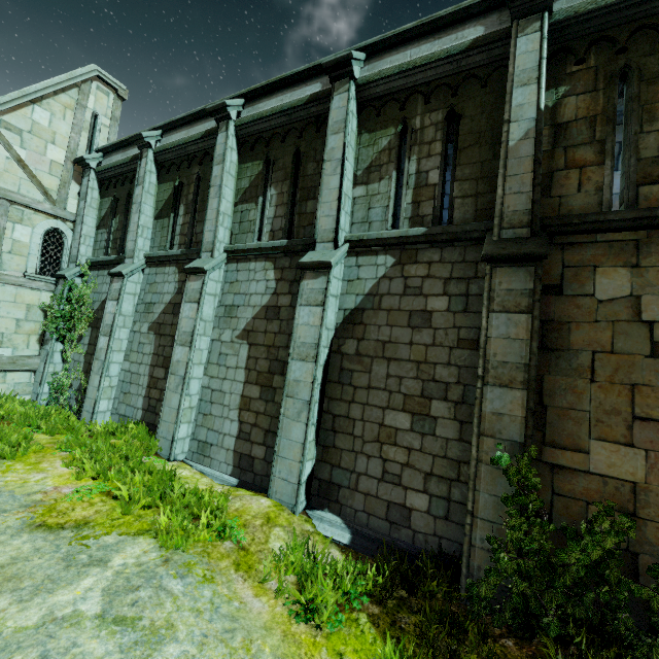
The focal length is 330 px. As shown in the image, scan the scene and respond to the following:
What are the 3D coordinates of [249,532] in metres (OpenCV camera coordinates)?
(-1.27, 3.23, 5.24)

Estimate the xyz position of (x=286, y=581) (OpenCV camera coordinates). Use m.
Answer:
(-0.60, 3.54, 4.63)

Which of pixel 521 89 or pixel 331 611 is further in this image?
pixel 521 89

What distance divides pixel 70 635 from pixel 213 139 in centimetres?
1083

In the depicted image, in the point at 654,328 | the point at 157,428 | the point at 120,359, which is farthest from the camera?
the point at 120,359

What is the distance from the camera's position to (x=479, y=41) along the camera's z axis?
614 cm

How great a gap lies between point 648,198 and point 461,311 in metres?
3.11

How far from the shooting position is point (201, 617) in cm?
368

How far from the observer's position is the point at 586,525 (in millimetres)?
4586

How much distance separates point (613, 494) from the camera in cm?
452

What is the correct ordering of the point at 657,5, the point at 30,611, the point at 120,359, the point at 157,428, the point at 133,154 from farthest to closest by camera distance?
the point at 133,154 → the point at 120,359 → the point at 157,428 → the point at 657,5 → the point at 30,611

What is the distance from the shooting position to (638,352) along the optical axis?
15.4 feet

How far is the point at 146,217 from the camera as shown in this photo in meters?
10.9

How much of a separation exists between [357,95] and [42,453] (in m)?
10.6

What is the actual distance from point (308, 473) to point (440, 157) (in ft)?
22.2

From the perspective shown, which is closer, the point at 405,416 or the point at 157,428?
the point at 405,416

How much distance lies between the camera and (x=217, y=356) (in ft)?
28.0

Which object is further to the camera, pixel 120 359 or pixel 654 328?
pixel 120 359

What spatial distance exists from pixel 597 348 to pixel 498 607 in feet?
12.6

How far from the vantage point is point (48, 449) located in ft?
24.6

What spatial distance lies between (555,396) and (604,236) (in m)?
2.63

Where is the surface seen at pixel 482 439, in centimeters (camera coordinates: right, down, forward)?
(229, 165, 495)

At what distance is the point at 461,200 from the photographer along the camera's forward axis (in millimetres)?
6273
